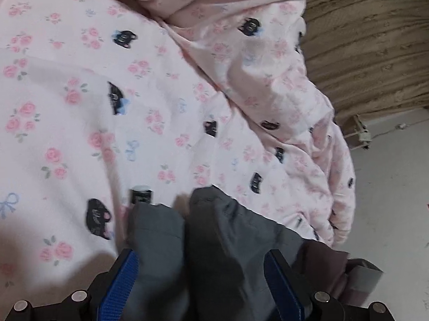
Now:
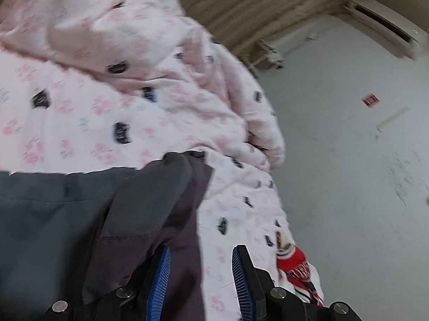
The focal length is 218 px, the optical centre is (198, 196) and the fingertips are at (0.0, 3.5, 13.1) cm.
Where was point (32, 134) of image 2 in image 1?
[204, 159]
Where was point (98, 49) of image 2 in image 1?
[266, 105]
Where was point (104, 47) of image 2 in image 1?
[272, 106]
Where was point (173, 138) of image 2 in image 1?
[285, 201]
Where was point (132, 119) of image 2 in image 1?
[266, 174]
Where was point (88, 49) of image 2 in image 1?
[258, 101]
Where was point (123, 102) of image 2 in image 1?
[264, 156]
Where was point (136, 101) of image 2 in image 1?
[272, 159]
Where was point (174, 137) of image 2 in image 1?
[287, 200]
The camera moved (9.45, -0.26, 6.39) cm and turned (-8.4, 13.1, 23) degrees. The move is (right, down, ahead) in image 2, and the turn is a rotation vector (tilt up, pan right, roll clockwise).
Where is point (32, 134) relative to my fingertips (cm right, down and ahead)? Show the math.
Same point in image 1: (204, 159)
Lens distortion: too large to triangulate
Depth ≈ 16.7 cm
Right of the camera ≈ -16.8 cm
Down from the camera ≈ -6.3 cm
From the fingertips = (right, down, depth) - fingertips = (-16.8, -6.3, 16.7) - (0.0, 3.5, 13.1) = (-16.8, -9.8, 3.6) cm
Is that point where the fingertips would close? no
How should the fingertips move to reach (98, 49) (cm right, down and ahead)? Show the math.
Same point in image 1: (266, 105)
Lens distortion: too large to triangulate
Depth ≈ 20.8 cm
Right of the camera ≈ -12.7 cm
Down from the camera ≈ -18.7 cm
From the fingertips = (right, down, depth) - fingertips = (-12.7, -18.7, 20.8) - (0.0, 3.5, 13.1) = (-12.7, -22.2, 7.7) cm
Is that point where the fingertips would close? no
